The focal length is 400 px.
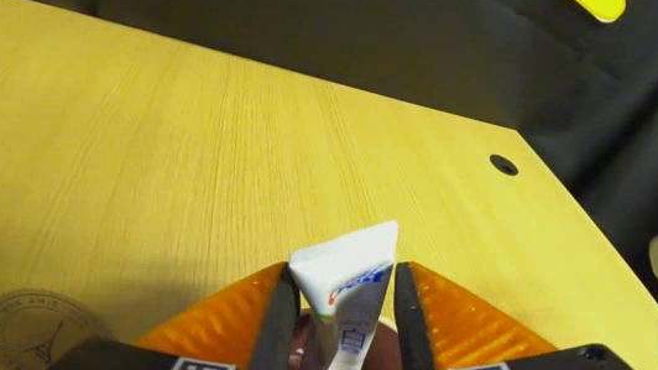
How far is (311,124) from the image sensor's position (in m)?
0.452

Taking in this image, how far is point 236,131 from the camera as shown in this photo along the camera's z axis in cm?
39.0

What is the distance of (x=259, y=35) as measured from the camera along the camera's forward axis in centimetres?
46.8

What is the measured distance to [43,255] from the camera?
0.211 metres

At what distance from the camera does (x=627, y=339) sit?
0.312 metres

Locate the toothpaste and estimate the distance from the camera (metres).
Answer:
[343,313], 0.143 metres

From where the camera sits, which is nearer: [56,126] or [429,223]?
[56,126]

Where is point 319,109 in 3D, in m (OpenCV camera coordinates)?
(-0.012, -0.106, 0.482)

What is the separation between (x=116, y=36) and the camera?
419 millimetres

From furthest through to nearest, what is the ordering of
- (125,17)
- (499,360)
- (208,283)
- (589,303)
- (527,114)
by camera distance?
1. (527,114)
2. (125,17)
3. (589,303)
4. (208,283)
5. (499,360)

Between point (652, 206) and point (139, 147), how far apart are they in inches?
38.07

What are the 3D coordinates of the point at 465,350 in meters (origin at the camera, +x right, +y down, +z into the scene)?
(0.035, 0.054, 0.096)

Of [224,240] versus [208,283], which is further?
[224,240]

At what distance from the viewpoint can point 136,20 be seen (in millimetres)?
434

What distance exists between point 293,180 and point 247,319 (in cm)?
26.2

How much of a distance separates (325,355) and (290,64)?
450 millimetres

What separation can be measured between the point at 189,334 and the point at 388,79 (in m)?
0.515

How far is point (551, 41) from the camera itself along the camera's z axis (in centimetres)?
49.7

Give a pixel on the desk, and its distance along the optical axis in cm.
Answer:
[62,171], 26.3 cm

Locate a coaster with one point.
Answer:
[42,332]
